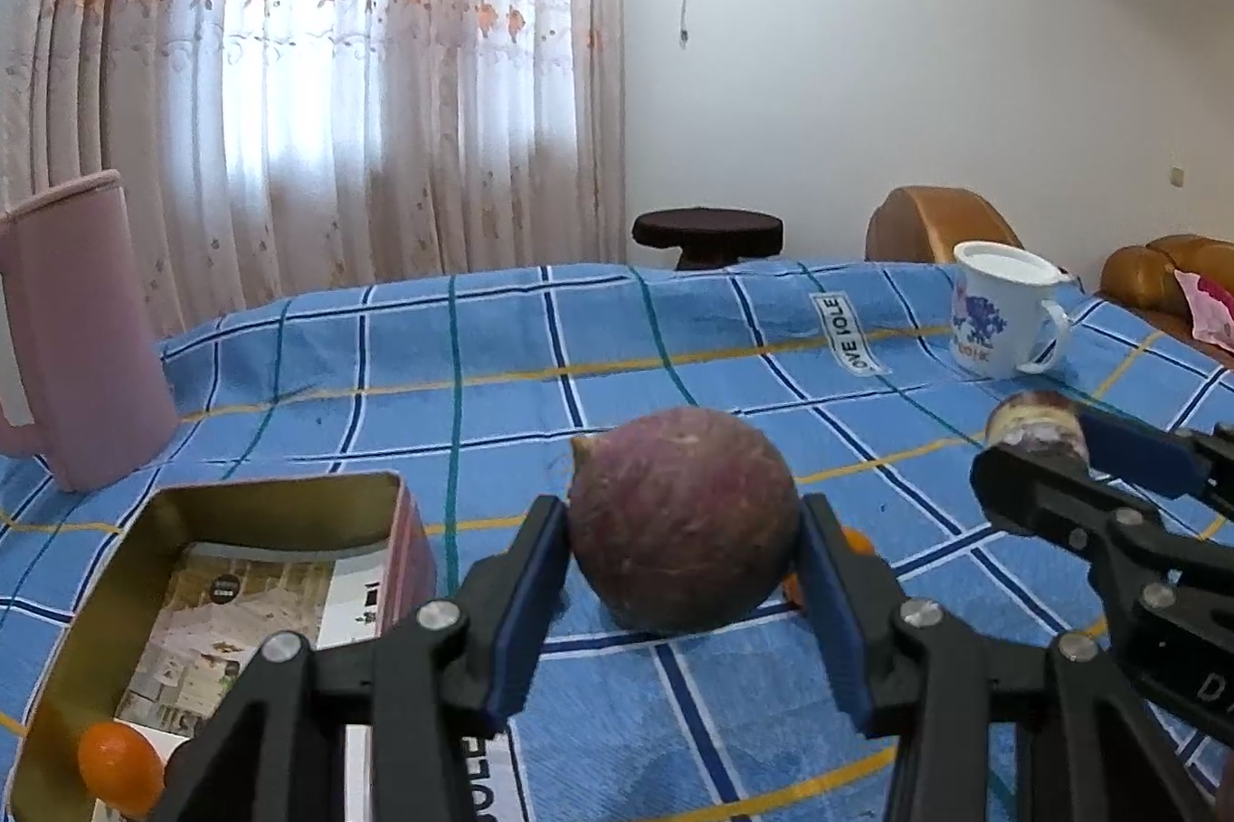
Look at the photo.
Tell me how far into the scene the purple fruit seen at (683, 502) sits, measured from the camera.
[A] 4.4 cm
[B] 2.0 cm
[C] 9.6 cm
[C] 9.6 cm
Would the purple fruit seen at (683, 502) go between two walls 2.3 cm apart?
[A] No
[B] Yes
[A] No
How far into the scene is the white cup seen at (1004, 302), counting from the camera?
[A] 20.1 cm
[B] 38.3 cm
[B] 38.3 cm
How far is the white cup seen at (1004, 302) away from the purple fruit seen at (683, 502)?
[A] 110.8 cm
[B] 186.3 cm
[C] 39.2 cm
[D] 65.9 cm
[C] 39.2 cm
